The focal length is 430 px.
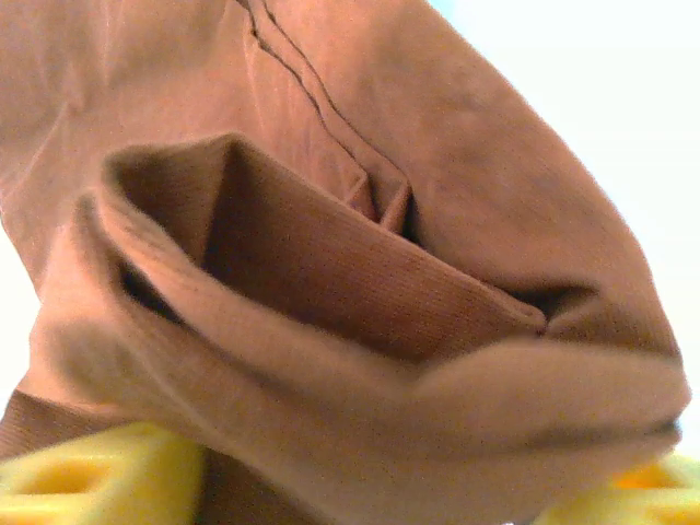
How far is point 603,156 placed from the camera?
0.149 m

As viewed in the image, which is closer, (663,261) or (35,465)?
(35,465)

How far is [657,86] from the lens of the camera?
0.142 metres

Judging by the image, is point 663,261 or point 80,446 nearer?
point 80,446

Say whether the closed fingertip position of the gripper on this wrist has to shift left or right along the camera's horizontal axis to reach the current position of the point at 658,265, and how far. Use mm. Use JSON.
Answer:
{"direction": "right", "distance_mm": 101}

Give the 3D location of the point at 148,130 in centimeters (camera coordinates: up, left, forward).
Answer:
(7.2, 10.7, 22.5)

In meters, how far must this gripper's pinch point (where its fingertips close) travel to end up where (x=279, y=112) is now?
0.139

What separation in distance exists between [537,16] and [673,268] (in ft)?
0.337

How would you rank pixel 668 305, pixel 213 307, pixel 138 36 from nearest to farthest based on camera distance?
pixel 213 307, pixel 668 305, pixel 138 36

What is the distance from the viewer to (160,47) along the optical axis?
0.228 m

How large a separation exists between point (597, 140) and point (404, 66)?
0.239 feet

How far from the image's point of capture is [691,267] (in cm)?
13.7

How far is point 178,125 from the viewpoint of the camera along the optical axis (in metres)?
0.214

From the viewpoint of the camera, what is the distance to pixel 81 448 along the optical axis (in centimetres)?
7.2

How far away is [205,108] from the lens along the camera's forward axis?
0.208m

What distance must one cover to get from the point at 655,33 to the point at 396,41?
8.6 centimetres

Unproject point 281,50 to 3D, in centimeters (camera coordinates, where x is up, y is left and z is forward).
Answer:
(9.5, 3.0, 18.8)

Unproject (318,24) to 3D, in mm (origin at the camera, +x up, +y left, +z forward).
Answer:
(99, 13, 174)

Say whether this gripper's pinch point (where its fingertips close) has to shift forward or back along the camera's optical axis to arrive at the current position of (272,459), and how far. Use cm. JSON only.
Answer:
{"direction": "back", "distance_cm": 3.2}

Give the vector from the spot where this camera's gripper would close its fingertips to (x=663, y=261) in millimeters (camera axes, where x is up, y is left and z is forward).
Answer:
(37, -102, 47)

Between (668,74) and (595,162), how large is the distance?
0.112 ft

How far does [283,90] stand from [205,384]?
0.504 ft

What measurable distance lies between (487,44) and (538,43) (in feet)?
0.062

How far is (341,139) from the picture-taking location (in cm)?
16.3

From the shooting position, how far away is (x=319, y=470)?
63 millimetres

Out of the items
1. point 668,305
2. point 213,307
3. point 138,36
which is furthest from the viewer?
point 138,36

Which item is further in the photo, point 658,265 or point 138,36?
point 138,36
